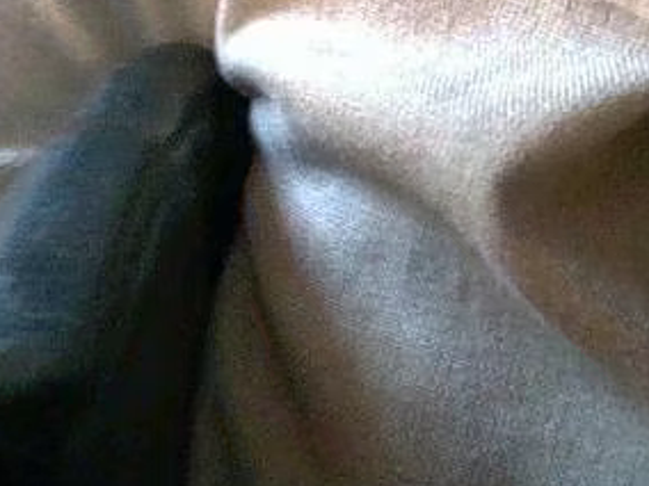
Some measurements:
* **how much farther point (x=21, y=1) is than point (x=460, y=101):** 26 millimetres
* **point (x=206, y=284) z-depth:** 77 millimetres
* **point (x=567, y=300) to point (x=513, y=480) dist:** 14 millimetres
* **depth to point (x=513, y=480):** 68 millimetres
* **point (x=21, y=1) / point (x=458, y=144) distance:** 50 millimetres
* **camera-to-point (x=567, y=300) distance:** 65 millimetres
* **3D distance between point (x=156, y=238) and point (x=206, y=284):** 14 millimetres
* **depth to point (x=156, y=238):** 64 millimetres
